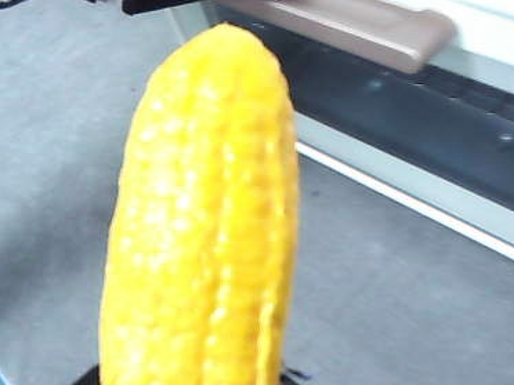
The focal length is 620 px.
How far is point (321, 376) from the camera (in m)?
0.392
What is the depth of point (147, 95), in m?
0.110
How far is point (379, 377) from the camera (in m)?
0.381
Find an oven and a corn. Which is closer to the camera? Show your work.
Oven: pixel (507, 111), depth ≈ 27.4 cm
Corn: pixel (203, 307), depth ≈ 10.0 cm
Compare the depths: 10.0 < 27.4
Closer to the camera: corn
